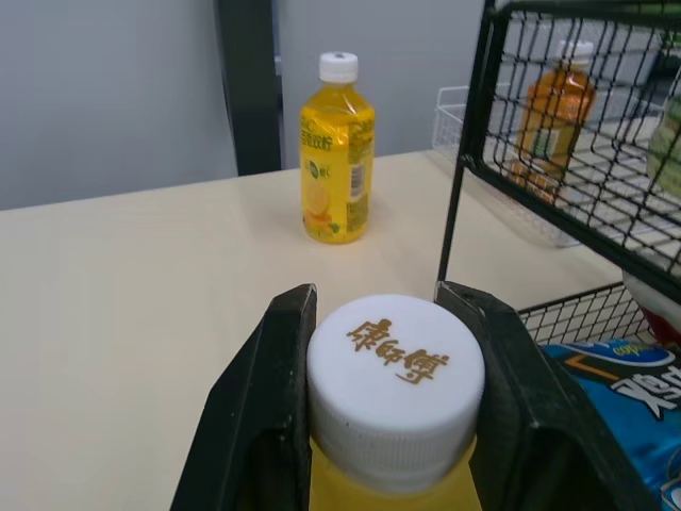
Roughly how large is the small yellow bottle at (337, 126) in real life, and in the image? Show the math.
True span ≈ 15.9 cm
Endpoints: (337, 52), (337, 242)
Span in the image = 242 - 52 = 190 px
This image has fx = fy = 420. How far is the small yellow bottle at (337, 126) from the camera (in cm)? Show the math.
Depth = focal length * true span / span in the image = 420 * 15.9 / 190 = 35.1 cm
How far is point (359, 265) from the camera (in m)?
0.366
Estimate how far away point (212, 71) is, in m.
0.572
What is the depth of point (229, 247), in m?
0.383
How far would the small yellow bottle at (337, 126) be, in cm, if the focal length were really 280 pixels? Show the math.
Depth = focal length * true span / span in the image = 280 * 15.9 / 190 = 23.4 cm
